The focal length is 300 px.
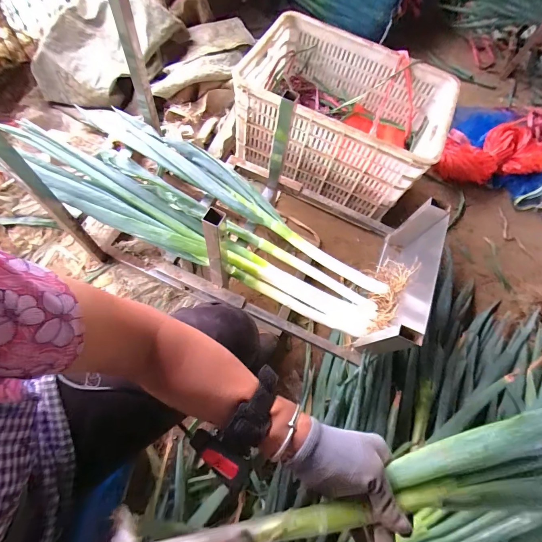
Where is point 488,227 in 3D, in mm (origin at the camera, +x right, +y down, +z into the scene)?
(701, -142, 990)

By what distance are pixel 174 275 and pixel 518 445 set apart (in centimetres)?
56.6

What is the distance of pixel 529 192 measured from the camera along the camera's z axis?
101.7cm

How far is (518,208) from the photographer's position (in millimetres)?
1025

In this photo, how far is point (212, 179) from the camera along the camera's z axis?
0.69m

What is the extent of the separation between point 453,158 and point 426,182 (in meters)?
0.14

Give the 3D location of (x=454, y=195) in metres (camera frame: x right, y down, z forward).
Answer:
(0.600, -0.249, 1.001)

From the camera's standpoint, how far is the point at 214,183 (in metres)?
0.69

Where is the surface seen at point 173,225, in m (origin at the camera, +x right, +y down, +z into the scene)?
(-0.194, -0.090, 0.593)

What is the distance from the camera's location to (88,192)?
57.1 cm

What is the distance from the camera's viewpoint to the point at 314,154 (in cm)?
79.1

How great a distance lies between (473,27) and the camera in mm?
1256

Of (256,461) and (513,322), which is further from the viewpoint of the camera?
(513,322)

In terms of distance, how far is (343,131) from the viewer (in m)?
0.69

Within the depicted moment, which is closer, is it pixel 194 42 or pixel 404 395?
pixel 404 395

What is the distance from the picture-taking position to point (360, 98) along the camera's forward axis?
2.934 feet

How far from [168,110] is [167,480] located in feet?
3.35

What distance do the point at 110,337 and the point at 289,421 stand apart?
0.19 m

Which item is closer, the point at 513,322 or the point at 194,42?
the point at 513,322

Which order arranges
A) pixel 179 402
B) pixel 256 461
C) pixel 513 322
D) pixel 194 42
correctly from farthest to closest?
pixel 194 42 → pixel 513 322 → pixel 256 461 → pixel 179 402

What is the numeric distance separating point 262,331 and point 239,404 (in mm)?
466

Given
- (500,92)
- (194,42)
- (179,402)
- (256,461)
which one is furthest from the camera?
(500,92)

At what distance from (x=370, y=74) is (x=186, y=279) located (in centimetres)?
75.5
